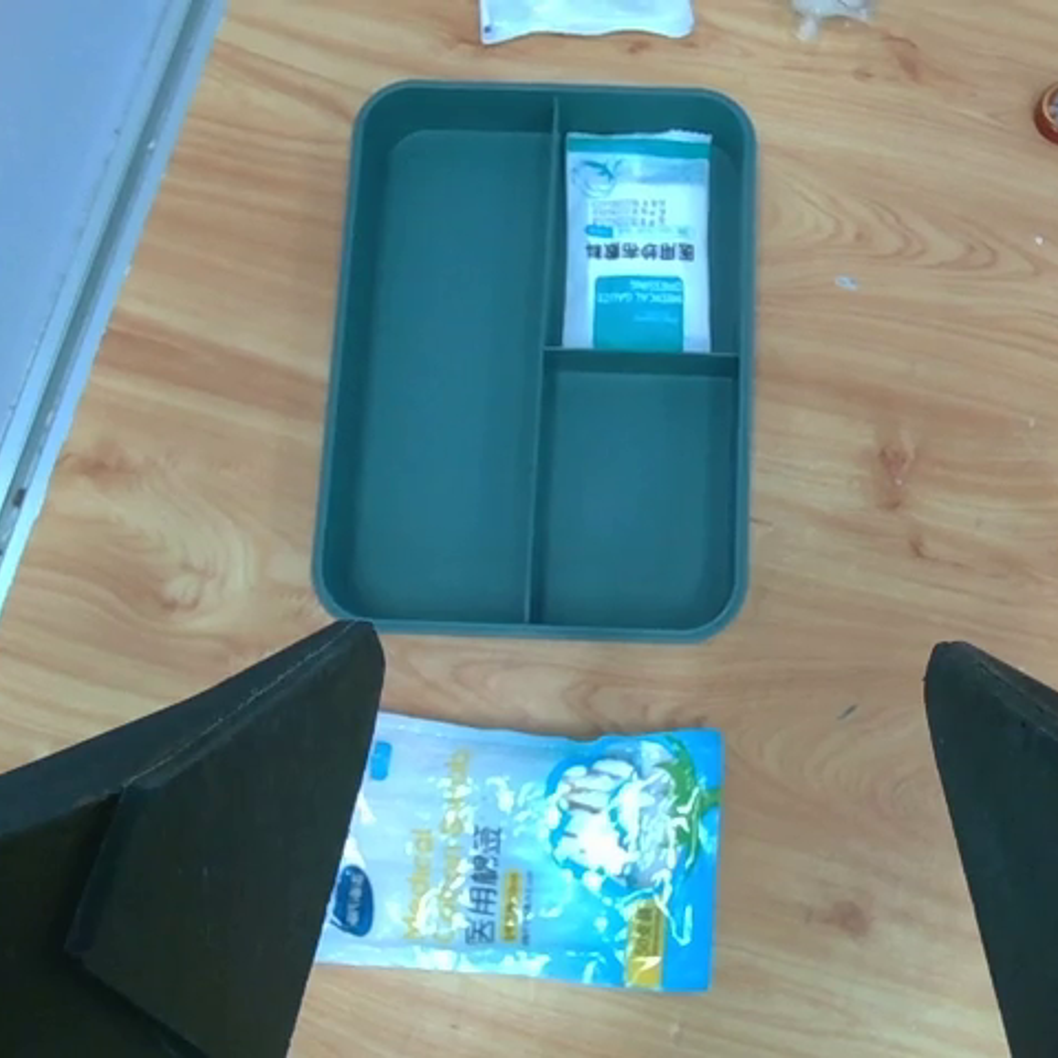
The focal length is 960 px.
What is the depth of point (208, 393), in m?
0.381
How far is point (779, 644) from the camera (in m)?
0.365
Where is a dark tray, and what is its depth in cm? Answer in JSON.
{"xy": [342, 444], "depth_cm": 35.9}
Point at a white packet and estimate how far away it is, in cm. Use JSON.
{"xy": [638, 239], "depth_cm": 38.5}
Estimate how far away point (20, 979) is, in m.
0.067
